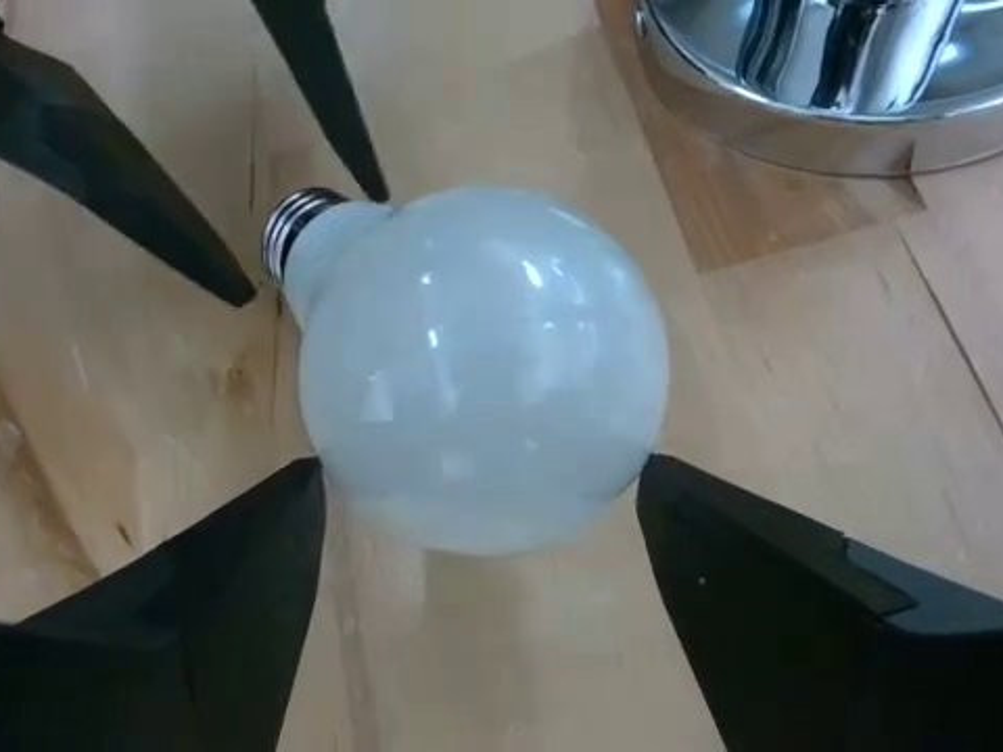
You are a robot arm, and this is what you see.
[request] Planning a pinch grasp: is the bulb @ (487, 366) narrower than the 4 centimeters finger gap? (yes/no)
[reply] No.
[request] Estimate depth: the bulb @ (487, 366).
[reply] 3.8 inches.
